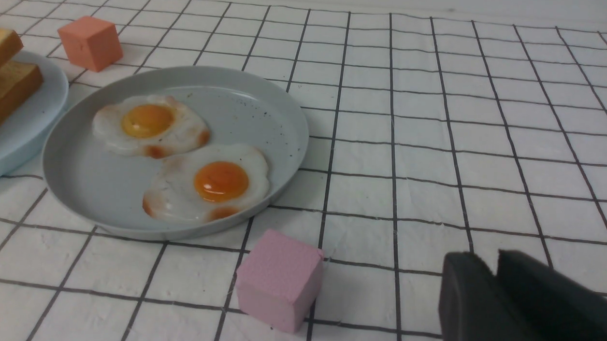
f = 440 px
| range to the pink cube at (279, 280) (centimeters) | 22 |
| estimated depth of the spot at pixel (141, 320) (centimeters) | 24 |
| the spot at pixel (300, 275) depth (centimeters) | 22 |
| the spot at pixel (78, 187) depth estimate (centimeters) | 30 |
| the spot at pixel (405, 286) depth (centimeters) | 26 |
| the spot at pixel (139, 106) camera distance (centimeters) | 36 |
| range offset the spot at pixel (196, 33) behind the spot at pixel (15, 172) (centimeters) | 17 |
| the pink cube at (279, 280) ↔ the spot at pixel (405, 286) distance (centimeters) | 8 |
